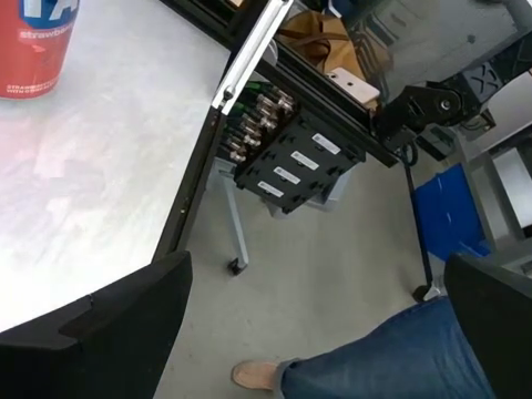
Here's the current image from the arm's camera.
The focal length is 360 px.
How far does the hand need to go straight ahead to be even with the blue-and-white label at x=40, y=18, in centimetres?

12

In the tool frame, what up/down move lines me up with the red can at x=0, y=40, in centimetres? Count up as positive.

7

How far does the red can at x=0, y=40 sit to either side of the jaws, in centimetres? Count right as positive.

-17

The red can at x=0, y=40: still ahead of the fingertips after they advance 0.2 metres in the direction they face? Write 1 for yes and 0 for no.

0

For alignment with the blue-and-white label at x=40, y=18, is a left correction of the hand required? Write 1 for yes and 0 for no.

1

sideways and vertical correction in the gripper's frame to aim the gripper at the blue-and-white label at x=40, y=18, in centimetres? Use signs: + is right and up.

[-14, 8]

